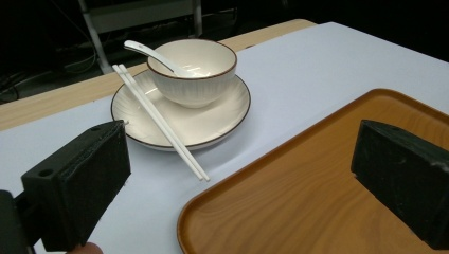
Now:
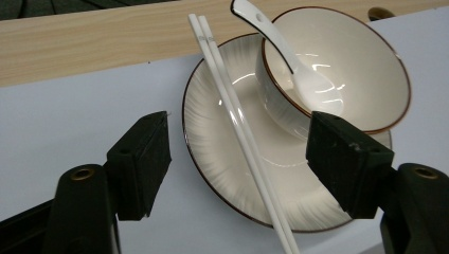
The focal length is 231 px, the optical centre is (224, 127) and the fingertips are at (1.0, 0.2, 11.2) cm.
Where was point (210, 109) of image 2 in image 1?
[134, 111]
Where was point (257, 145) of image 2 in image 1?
[167, 121]
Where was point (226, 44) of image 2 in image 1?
[138, 75]
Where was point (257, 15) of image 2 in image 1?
[139, 45]
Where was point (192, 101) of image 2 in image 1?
[119, 105]
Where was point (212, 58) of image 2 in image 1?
[128, 80]
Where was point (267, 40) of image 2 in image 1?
[149, 56]
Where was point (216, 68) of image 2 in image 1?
[131, 84]
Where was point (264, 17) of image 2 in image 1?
[144, 46]
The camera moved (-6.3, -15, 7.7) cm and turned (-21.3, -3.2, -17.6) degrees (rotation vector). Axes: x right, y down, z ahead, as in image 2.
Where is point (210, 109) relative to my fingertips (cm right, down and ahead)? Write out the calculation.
Match in image 1: (134, 111)
Lens distortion: small
Without the rotation = (134, 111) rotated by (21.3, 3.2, 17.6) degrees = (162, -8)
Disparity in y = -8 - 109 = -117 px
Pixels from centre = -8 - 127 = -135 px
Depth = (focal length · move down - pixels from centre · move ahead) / disparity = (231 · (-15) - (-135) · 7.7) / (-117) = (-3465 - (-1039.5)) / (-117) = -2425.5 / (-117) = 20.7 cm
Right of the camera = (x - centre x) · depth / focal length = (210 - 224) · 20.7 / 231 = -1.3 cm
Down from the camera = (y - centre y) · depth / focal length = (109 - 127) · 20.7 / 231 = -1.6 cm
Offset = (right, down, depth) - fingertips = (-1.3, -1.6, 20.7) - (1.0, 0.2, 11.2) = (-2.3, -1.8, 9.5) cm
Would the fingertips close on that exact spot? no
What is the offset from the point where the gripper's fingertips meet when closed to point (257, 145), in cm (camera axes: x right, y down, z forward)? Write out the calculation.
Match in image 1: (167, 121)
Lens distortion: small
Without the rotation = (167, 121) rotated by (21.3, 3.2, 17.6) degrees = (194, 15)
Disparity in y = 15 - 145 = -130 px
Pixels from centre = 15 - 127 = -112 px
Depth = (focal length · move down - pixels from centre · move ahead) / disparity = (231 · (-15) - (-112) · 7.7) / (-130) = (-3465 - (-862.4)) / (-130) = -2602.6 / (-130) = 20.0 cm
Right of the camera = (x - centre x) · depth / focal length = (257 - 224) · 20.0 / 231 = 2.9 cm
Down from the camera = (y - centre y) · depth / focal length = (145 - 127) · 20.0 / 231 = 1.6 cm
Offset = (right, down, depth) - fingertips = (2.9, 1.6, 20.0) - (1.0, 0.2, 11.2) = (1.9, 1.4, 8.8) cm
Would the fingertips close on that exact spot? no
